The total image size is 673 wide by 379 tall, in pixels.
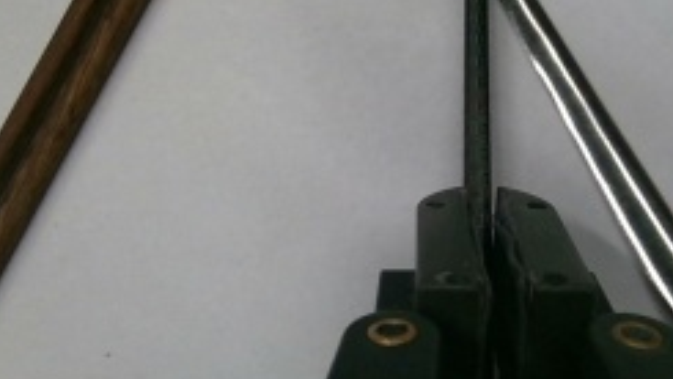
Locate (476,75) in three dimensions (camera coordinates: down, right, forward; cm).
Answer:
(-2.3, 2.8, 11.8)

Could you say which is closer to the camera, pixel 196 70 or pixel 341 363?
pixel 341 363

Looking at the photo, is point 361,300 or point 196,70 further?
point 196,70

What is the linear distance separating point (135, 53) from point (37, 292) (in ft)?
0.176

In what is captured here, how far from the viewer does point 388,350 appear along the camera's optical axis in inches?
2.59

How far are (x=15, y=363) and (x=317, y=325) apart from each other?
5.9 cm

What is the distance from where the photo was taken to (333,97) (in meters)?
0.125

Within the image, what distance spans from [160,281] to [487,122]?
0.071 metres

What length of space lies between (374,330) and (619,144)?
68 mm

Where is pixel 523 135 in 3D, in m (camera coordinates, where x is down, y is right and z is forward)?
(-0.011, 0.037, 0.113)

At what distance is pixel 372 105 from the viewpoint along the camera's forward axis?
0.122m

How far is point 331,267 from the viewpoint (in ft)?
0.374

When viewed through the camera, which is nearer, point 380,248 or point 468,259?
point 468,259

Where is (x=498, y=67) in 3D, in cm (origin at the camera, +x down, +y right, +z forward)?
(-2.5, 3.3, 11.9)

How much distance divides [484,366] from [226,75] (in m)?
0.084

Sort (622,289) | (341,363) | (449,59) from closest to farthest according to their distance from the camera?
(341,363), (622,289), (449,59)

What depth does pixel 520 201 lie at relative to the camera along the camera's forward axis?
9.2cm

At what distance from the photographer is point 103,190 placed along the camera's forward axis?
0.426 feet

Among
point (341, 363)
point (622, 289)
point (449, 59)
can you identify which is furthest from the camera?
point (449, 59)

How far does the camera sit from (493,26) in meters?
0.122

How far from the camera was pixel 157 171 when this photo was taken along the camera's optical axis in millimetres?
128

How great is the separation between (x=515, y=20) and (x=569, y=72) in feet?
0.054

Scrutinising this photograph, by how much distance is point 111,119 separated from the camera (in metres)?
0.135
